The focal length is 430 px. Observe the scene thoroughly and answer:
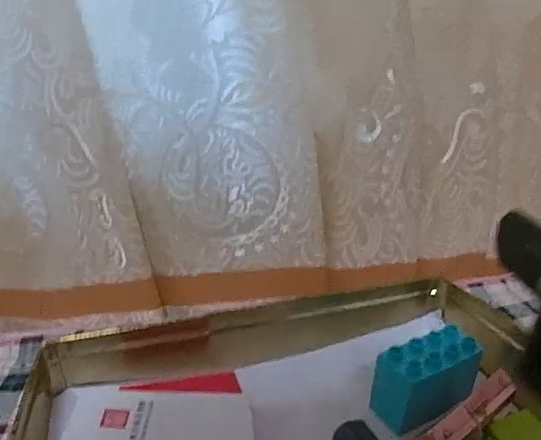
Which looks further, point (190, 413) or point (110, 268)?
point (110, 268)

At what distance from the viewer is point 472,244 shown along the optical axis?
0.412 meters

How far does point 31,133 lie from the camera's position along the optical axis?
0.285m

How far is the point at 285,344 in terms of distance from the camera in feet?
0.915

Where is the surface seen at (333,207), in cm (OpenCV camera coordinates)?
(5.5, -1.2, 37.5)

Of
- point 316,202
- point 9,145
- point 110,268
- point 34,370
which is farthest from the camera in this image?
point 316,202

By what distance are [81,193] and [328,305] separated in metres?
0.201

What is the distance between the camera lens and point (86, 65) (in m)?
0.284

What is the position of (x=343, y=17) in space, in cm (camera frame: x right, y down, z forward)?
(6.9, -16.7, 32.6)

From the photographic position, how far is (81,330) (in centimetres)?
32.2

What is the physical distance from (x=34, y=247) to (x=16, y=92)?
5.25 inches

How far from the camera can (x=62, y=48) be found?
0.268 m

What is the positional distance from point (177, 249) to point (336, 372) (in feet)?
0.559

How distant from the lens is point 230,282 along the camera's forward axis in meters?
0.373

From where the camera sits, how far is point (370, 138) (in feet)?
1.177

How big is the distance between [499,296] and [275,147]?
0.263 metres

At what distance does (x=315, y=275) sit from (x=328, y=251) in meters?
0.025

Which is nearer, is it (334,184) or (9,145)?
(9,145)

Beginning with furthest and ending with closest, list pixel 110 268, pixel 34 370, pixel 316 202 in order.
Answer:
pixel 316 202
pixel 110 268
pixel 34 370

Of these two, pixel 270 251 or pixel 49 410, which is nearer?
pixel 49 410

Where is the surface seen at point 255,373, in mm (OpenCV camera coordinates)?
(-7, 98, 264)

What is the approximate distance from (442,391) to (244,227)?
20.5 centimetres

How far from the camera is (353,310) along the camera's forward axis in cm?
29.5
